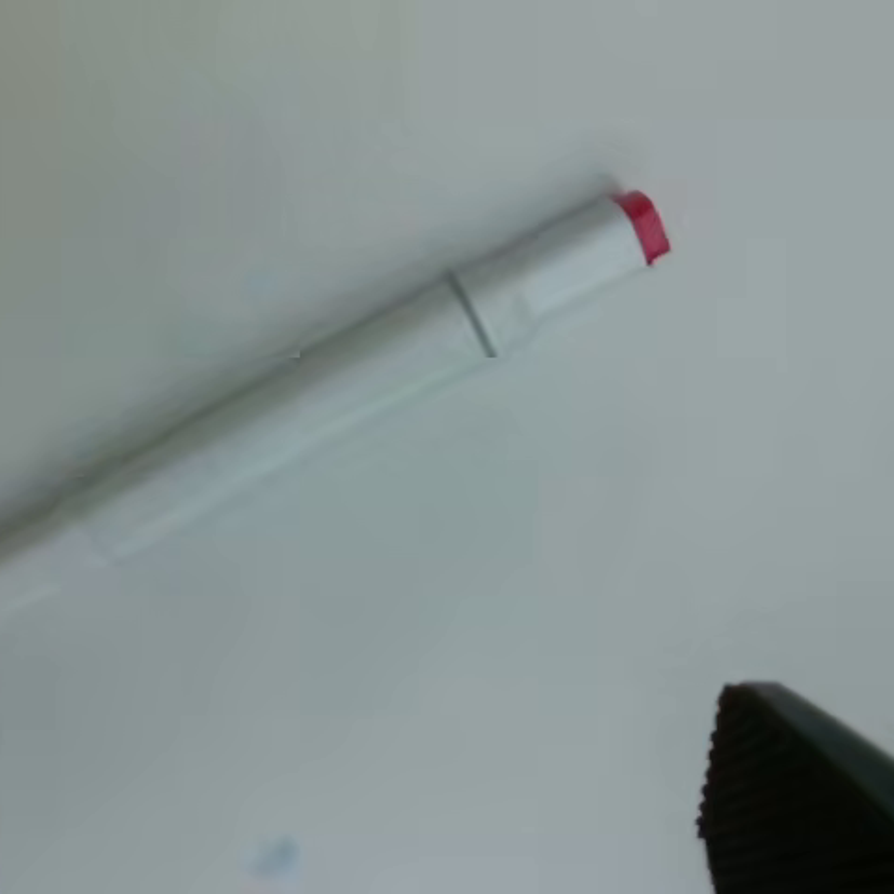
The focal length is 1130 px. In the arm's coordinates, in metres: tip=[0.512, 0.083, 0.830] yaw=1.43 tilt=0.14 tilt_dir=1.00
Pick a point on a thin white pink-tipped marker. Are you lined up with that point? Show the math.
Thin white pink-tipped marker: at (297, 410)
Going straight down, the gripper lands at: (250, 353)
Error right in the image: about 0.009 m
Error up in the image: about -0.013 m
Image right, in the arm's axes = (cos(yaw), sin(yaw)) = (cos(1.43), sin(1.43)) = (0.140, 0.990)
Image up, in the arm's axes = (-sin(yaw), cos(yaw)) = (-0.990, 0.140)
Move = error right * image right + error up * image up = 0.009 * (0.140, 0.990) + (-0.013) * (-0.990, 0.140) = (0.014, 0.007) m
New position = tip + move = (0.512, 0.083) + (0.014, 0.007) = (0.526, 0.090) m
Length of the move = sqrt(0.014^2 + 0.007^2) = 0.016 m
Lined up (within 0.02 m)? 0.016 < 0.02, so yes
